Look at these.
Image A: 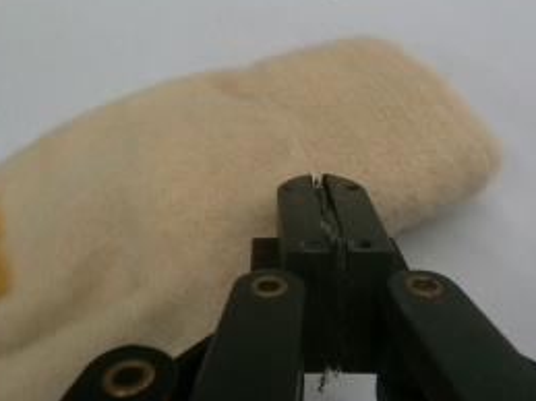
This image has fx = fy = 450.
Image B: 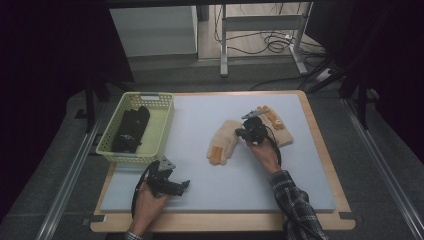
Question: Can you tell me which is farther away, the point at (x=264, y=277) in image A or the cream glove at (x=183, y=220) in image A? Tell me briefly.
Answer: The cream glove at (x=183, y=220) in image A is farther.

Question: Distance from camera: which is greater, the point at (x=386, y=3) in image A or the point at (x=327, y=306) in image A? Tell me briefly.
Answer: The point at (x=386, y=3) in image A is farther.

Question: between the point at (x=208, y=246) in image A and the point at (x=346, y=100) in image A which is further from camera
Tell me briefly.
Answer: The point at (x=346, y=100) in image A sits farther back.

